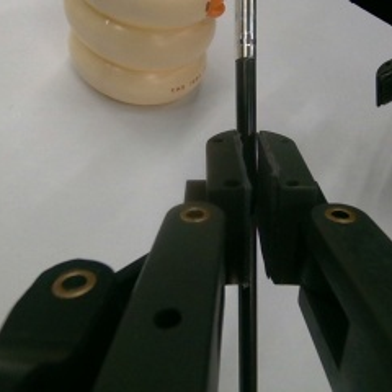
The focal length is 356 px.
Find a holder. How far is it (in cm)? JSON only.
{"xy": [144, 50], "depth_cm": 22.3}
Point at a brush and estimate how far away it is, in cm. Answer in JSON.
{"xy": [246, 84], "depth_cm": 12.1}
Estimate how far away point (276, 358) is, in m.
0.20
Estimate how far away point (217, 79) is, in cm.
30.5
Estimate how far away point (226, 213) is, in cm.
8.9
